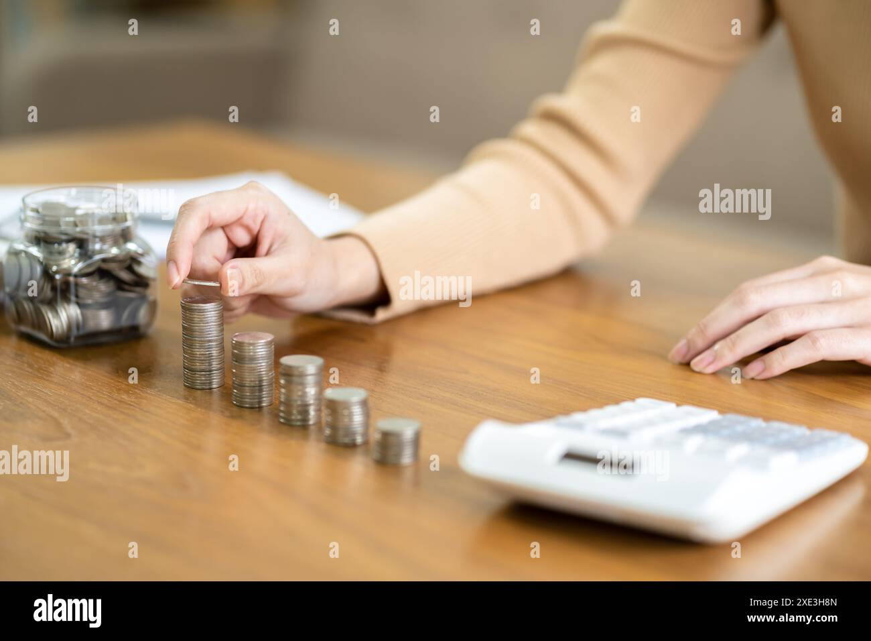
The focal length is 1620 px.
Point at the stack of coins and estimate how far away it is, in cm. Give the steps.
Position in the image: (202, 342)
Endpoints: (201, 296), (204, 389)
Apparent size = √((204 − 201)² + (389 − 296)²) = 93 px
Actual size ≈ 4.9 cm
Depth = focal length × actual size / apparent size = 1620 × 4.9 / 93 = 85.4 cm
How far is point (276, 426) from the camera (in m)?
0.804
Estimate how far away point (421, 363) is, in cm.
90.6
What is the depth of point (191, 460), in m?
0.762
